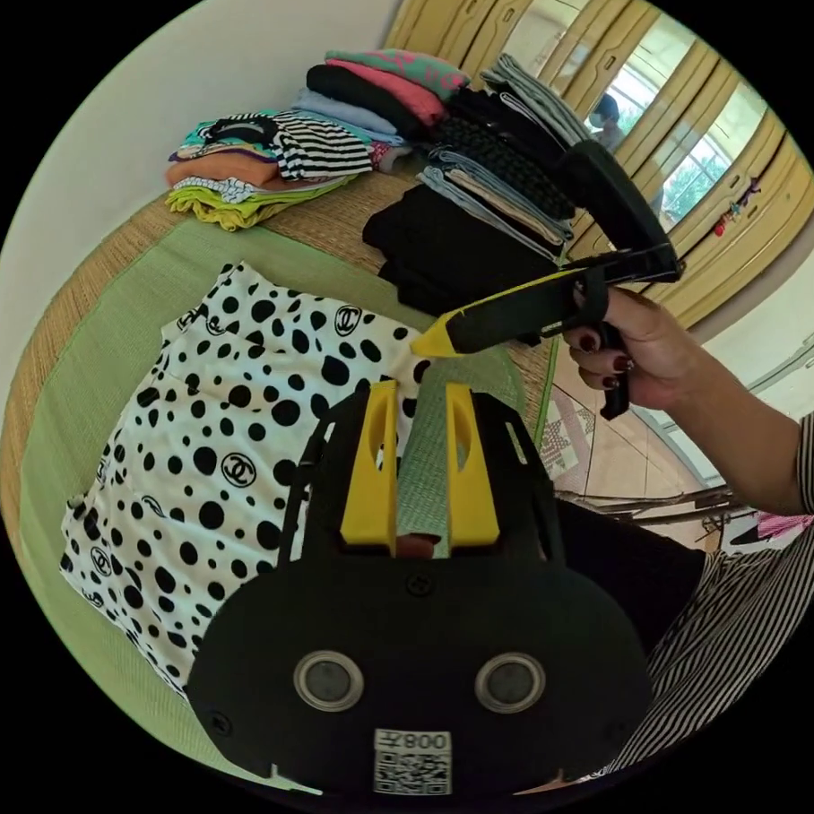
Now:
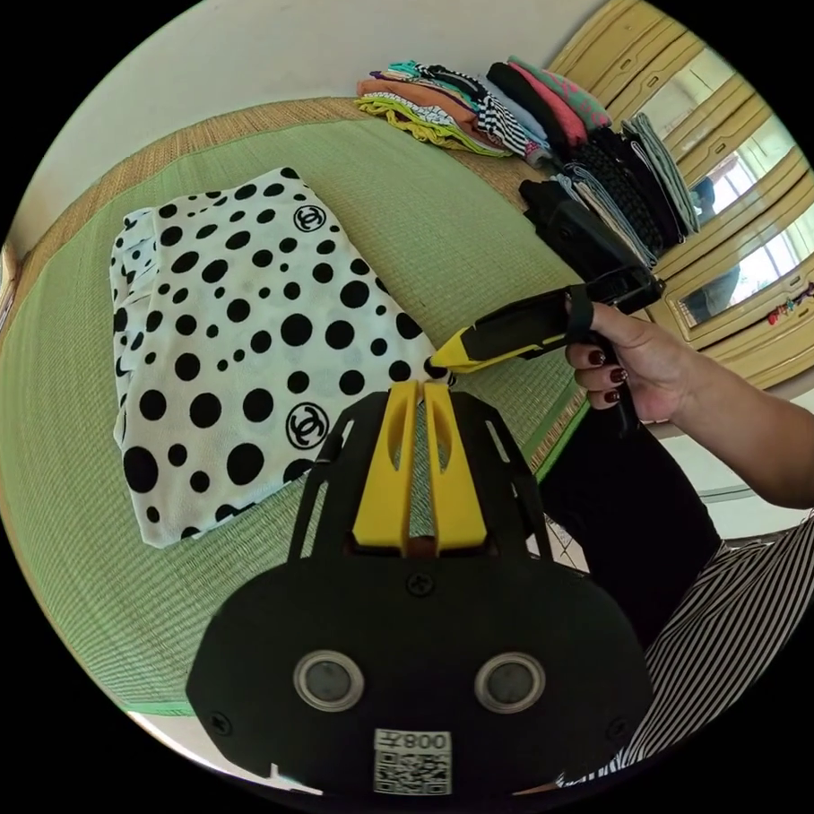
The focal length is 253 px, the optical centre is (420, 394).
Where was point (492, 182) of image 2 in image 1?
[331, 242]
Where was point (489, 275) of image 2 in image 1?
hidden
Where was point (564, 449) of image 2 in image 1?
hidden
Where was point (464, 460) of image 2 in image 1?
moved
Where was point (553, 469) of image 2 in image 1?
hidden
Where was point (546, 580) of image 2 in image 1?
on the gripper
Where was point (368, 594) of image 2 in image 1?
on the gripper
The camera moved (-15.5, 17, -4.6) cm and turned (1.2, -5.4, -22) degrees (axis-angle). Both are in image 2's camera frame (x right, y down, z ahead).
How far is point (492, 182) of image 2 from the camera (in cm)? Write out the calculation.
Match in image 1: (331, 242)
Lens distortion: too large to triangulate
Estimated depth ≈ 39.3 cm
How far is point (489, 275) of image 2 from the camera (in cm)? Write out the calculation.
Match in image 1: hidden, so can't triangulate
Estimated depth ≈ 26.8 cm
